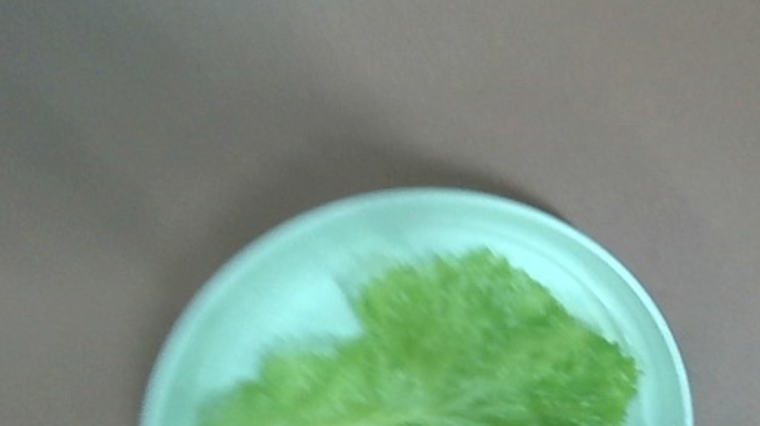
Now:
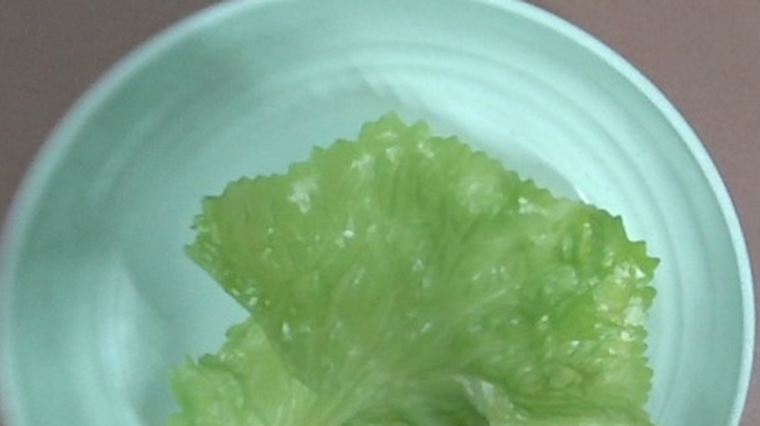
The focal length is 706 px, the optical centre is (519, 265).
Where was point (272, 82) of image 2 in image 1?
[326, 263]
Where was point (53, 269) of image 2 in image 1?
[179, 411]
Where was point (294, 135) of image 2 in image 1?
[343, 296]
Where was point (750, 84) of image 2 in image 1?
[674, 222]
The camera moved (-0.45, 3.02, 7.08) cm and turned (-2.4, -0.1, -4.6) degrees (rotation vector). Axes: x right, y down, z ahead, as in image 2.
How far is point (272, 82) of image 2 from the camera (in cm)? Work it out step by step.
Match in image 1: (326, 263)
Lens distortion: small
Without the rotation = (326, 263) rotated by (2.4, 0.1, 4.6) degrees = (329, 218)
Shift in y = 218 − 82 = 136 px
Pixels from centre = 218 − 265 = -47 px
Depth = (focal length × move down − pixels from centre × move ahead) / shift = (706 × 3.02 − (-47) × 7.08) / 136 = (2132.12 − (-332.76)) / 136 = 2464.88 / 136 = 18.1 cm
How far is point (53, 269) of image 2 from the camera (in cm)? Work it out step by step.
Match in image 1: (179, 411)
Lens distortion: small
Without the rotation = (179, 411) rotated by (2.4, 0.1, 4.6) degrees = (174, 353)
Shift in x = 174 − 53 = 121 px
Pixels from centre = 174 − 519 = -345 px
Depth = (focal length × move right − pixels from centre × move ahead) / shift = (706 × (-0.45) − (-345) × 7.08) / 121 = (-317.7 − (-2442.6)) / 121 = 2124.9 / 121 = 17.6 cm
